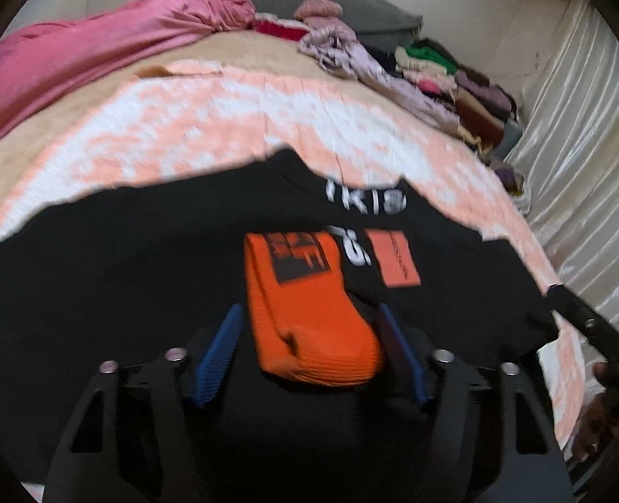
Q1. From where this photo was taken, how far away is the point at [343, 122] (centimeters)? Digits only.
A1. 33.2

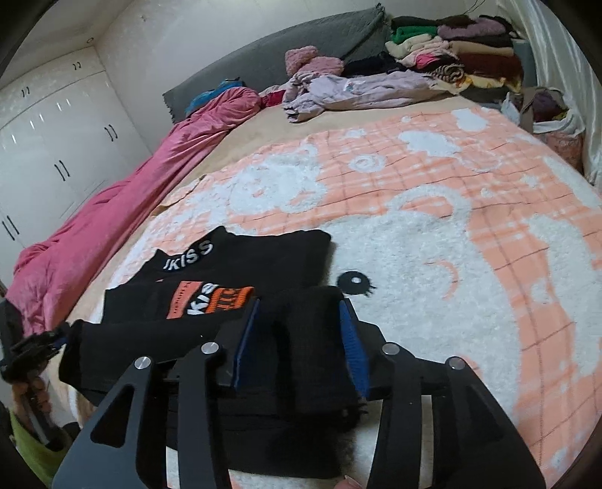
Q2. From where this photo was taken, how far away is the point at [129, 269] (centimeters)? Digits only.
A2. 40.4

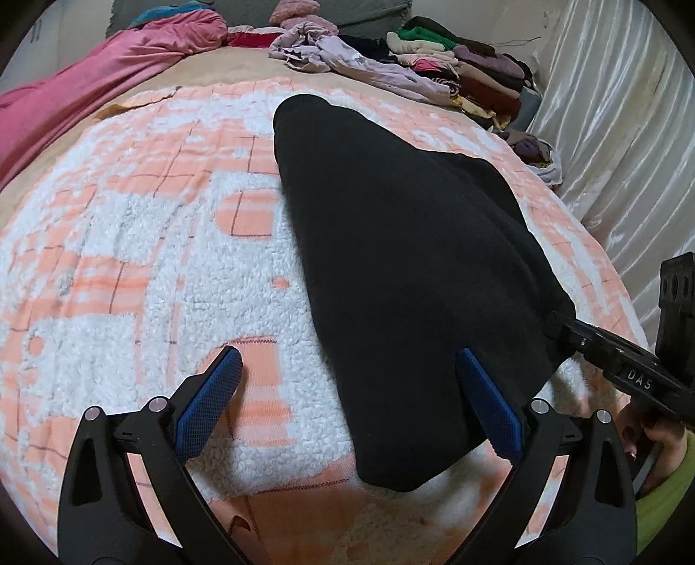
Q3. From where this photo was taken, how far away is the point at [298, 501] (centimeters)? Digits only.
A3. 8.4

